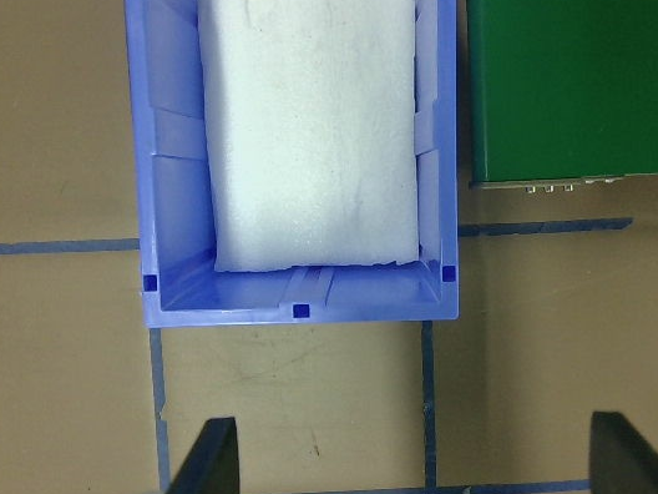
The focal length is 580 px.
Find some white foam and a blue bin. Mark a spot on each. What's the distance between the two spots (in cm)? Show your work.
White foam: pixel (307, 24), depth ≈ 45.9 cm
Blue bin: pixel (185, 295), depth ≈ 40.3 cm
Difference across the image ≈ 22.3 cm
Depth difference = 45.9 - 40.3 = 5.6 cm
Distance = √(difference across the image² + depth difference²) = √(22.3² + 5.6²) = 23.0 cm
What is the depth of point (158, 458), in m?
0.522
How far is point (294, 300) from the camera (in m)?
0.378
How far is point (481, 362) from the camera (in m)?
0.520
